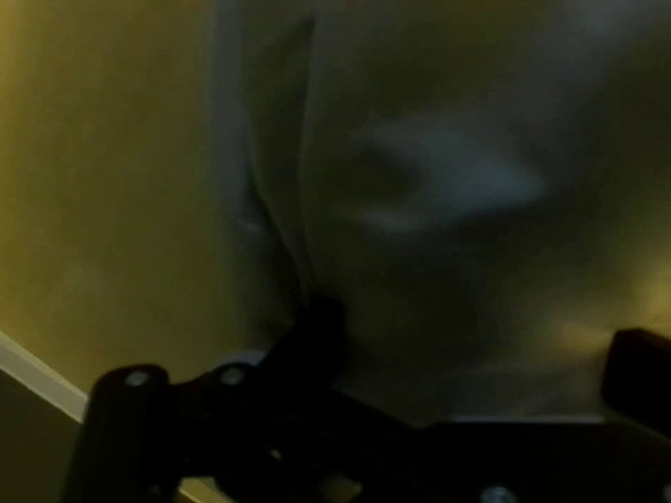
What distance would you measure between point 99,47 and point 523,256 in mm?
126

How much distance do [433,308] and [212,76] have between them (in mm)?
84

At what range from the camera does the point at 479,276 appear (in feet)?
0.422

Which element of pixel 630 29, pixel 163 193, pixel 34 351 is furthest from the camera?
pixel 34 351

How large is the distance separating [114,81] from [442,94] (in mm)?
90

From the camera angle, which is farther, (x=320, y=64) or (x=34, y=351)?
(x=34, y=351)

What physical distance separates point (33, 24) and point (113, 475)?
125 millimetres

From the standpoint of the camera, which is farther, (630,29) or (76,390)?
(76,390)

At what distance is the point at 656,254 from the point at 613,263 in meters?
0.011

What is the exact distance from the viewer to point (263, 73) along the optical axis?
133mm

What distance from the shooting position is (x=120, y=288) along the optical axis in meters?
0.166

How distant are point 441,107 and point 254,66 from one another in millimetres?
49

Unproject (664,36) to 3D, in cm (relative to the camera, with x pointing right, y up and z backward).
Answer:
(7.2, 4.7, -10.8)

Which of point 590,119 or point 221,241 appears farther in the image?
point 221,241

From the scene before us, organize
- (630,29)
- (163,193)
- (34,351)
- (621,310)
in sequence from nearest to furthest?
(630,29), (621,310), (163,193), (34,351)

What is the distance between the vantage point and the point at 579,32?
0.365ft

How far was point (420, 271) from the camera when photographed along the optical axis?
0.130 meters

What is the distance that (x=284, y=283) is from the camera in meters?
0.148

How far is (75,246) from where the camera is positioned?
16.5 cm

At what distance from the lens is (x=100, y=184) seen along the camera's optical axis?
0.157 metres

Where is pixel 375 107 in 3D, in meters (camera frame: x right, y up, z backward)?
(0.010, 0.035, -0.124)

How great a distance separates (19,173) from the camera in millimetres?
161

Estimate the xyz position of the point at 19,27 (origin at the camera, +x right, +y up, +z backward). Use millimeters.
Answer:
(-87, 62, -147)
